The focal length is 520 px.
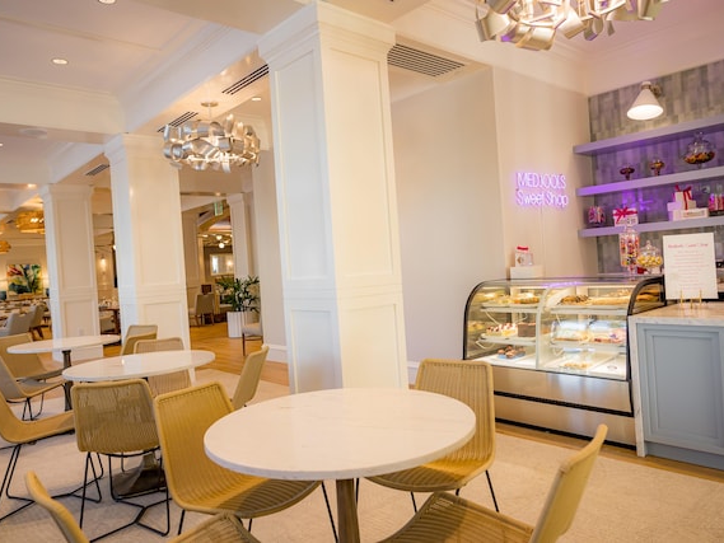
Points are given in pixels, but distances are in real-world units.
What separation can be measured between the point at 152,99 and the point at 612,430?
17.8 feet

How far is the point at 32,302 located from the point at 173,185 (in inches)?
556

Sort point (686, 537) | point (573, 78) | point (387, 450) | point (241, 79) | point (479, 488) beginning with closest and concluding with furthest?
point (387, 450) < point (686, 537) < point (479, 488) < point (241, 79) < point (573, 78)

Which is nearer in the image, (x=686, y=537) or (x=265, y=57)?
(x=686, y=537)

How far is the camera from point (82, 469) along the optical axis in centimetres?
389

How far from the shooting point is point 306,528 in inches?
111

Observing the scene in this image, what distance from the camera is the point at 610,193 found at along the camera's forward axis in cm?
604

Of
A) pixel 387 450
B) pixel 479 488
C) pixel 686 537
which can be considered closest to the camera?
pixel 387 450

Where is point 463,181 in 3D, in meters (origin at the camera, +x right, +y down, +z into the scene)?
(1.02, -0.90, 5.26)

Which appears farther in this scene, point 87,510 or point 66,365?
point 66,365

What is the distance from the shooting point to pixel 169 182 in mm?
6682

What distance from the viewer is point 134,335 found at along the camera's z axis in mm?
5340

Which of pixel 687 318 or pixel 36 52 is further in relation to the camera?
pixel 36 52

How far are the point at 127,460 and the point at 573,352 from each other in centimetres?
354

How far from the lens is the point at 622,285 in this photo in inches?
145

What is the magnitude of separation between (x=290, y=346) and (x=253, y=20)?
227 cm

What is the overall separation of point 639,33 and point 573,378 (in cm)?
391

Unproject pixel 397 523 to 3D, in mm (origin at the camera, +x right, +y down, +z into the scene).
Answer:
(190, 1349, 2807)

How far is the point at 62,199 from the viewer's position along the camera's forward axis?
30.3ft

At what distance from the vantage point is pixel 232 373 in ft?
24.3

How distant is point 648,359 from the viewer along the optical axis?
3416 mm

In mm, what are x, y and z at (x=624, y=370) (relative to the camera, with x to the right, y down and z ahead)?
(1818, 689, 3669)

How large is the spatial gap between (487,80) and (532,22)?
2.46 m
